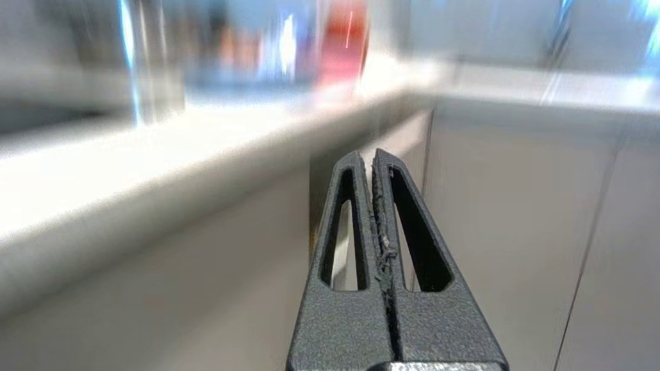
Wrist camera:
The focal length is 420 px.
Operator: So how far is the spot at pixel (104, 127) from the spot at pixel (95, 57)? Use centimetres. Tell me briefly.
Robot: Close to 44.4 cm.
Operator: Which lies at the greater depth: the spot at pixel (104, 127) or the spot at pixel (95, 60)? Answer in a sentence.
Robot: The spot at pixel (95, 60), it's more distant.
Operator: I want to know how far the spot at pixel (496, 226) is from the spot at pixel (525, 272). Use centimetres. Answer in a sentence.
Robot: It's about 11.0 cm.
